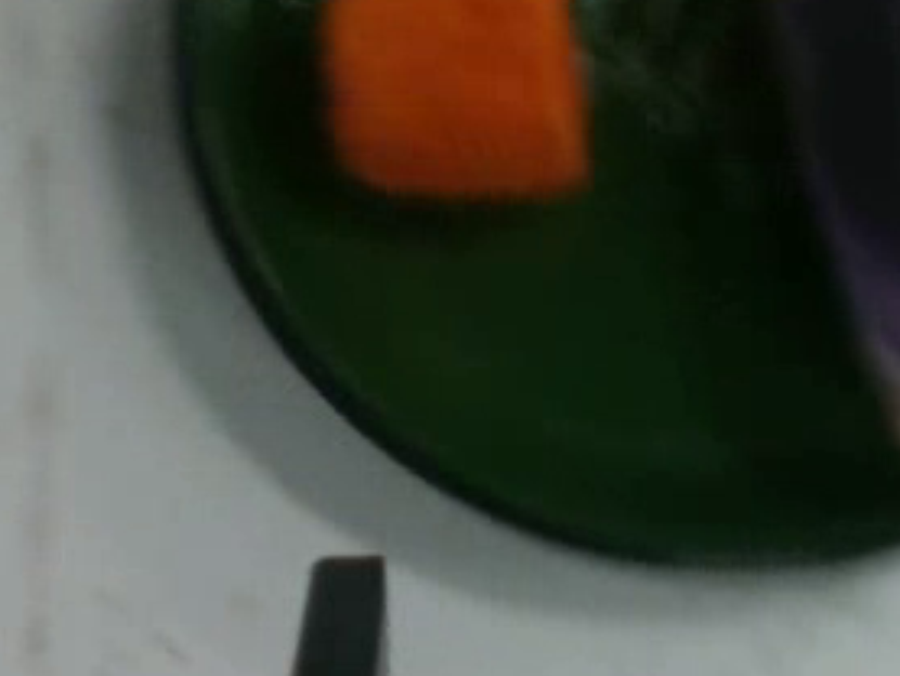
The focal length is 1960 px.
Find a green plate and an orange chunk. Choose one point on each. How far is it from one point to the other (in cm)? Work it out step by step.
Green plate: pixel (625, 368), depth ≈ 38.8 cm
Orange chunk: pixel (450, 37), depth ≈ 37.0 cm
Offset across the image ≈ 7.2 cm
Depth offset = 38.8 - 37.0 = 1.8 cm
Straight-line distance = √(offset across the image² + depth offset²) = √(7.2² + 1.8²) = 7.4 cm
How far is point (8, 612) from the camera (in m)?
0.377
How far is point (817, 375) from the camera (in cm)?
38.7
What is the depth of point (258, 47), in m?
0.399
